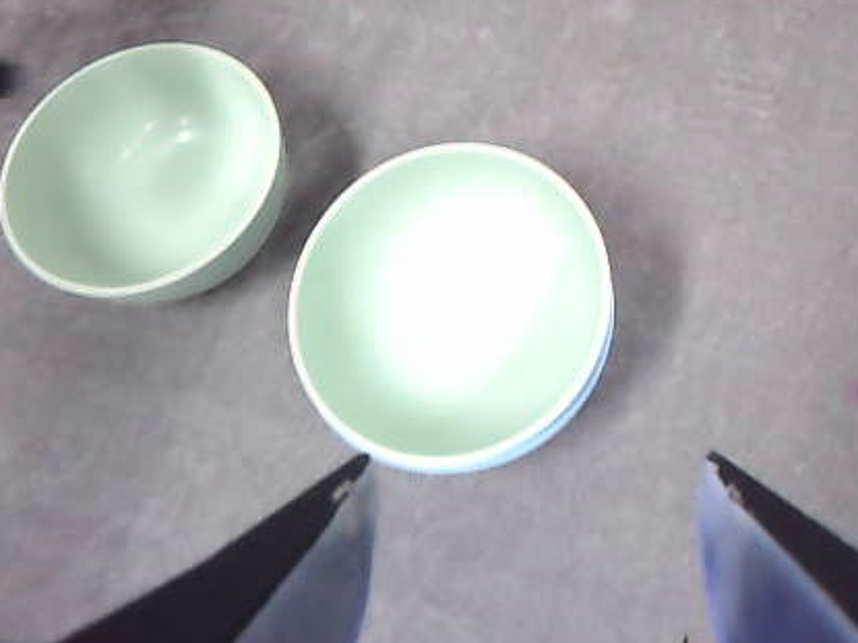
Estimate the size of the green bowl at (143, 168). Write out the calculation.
Physical size ~ 13.7 cm
Edge pixels: (3, 172), (284, 172)
Size in the image = 284 - 3 = 281 px
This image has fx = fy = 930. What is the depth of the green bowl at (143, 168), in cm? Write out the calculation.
Distance = focal length * physical size / size in the image = 930 * 13.7 / 281 = 45.3 cm
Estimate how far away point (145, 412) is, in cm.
44.2
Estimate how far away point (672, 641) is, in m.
0.378
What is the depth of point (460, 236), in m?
0.433
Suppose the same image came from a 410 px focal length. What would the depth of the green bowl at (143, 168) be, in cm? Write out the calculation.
Distance = focal length * physical size / size in the image = 410 * 13.7 / 281 = 20.0 cm
